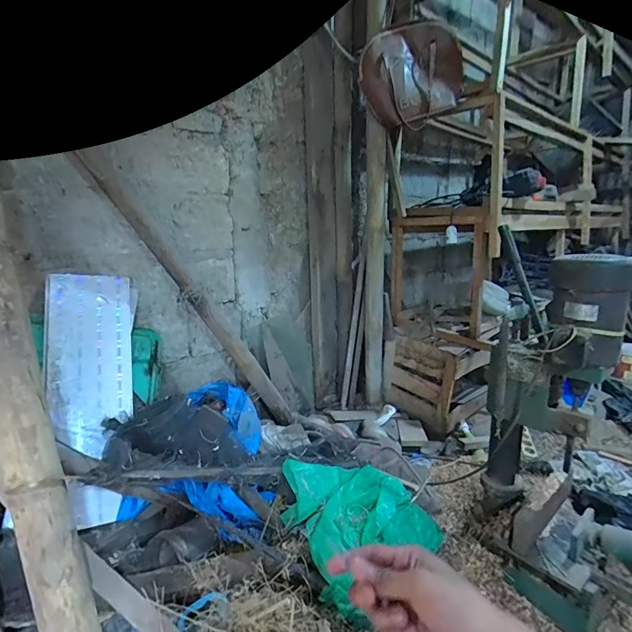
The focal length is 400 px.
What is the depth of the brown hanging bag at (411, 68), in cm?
135.1
